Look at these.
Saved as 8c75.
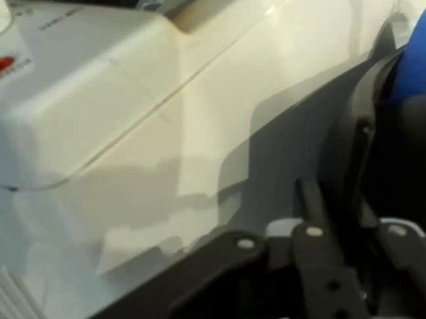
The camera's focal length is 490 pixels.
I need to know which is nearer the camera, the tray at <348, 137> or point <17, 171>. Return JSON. {"answer": "point <17, 171>"}
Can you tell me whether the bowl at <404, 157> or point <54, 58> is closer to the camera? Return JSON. {"answer": "point <54, 58>"}
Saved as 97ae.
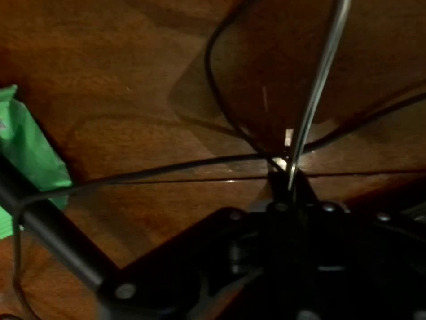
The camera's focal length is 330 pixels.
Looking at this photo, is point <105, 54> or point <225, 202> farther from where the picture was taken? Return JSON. {"answer": "point <225, 202>"}
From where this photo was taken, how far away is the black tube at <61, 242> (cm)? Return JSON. {"answer_cm": 18.3}
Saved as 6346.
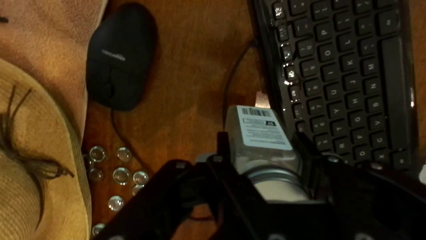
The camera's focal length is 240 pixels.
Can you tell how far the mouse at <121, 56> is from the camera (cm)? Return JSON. {"answer_cm": 23.2}
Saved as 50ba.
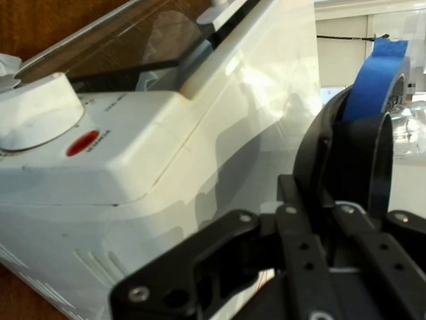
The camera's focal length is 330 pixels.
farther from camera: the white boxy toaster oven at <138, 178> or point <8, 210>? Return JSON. {"answer": "point <8, 210>"}
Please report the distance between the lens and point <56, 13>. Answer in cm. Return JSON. {"answer_cm": 31.7}
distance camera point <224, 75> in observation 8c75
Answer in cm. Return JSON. {"answer_cm": 14.9}
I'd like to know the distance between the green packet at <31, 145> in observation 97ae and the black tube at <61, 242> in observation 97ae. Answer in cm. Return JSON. {"answer_cm": 5.9}
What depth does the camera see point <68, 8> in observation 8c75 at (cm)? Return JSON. {"answer_cm": 14.4}
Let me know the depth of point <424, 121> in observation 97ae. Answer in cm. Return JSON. {"answer_cm": 18.4}
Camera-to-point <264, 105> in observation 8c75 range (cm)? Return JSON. {"answer_cm": 17.3}
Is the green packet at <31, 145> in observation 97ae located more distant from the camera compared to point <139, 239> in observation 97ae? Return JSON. {"answer": false}
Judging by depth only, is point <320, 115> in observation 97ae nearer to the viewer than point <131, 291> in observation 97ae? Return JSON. {"answer": false}
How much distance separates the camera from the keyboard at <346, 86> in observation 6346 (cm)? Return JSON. {"answer_cm": 23.6}
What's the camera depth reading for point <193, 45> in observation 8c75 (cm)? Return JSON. {"answer_cm": 13.6}
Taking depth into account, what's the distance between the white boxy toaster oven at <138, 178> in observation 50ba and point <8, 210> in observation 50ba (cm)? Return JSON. {"answer_cm": 7.7}
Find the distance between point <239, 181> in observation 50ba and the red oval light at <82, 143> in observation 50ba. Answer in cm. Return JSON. {"answer_cm": 9.9}
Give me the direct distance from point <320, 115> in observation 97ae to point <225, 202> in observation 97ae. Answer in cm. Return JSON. {"answer_cm": 8.0}
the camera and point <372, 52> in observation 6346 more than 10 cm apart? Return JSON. {"answer": true}
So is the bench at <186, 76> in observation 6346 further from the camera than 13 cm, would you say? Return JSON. {"answer": true}
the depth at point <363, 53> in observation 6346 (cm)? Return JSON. {"answer_cm": 22.7}
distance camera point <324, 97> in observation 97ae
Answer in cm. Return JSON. {"answer_cm": 18.4}
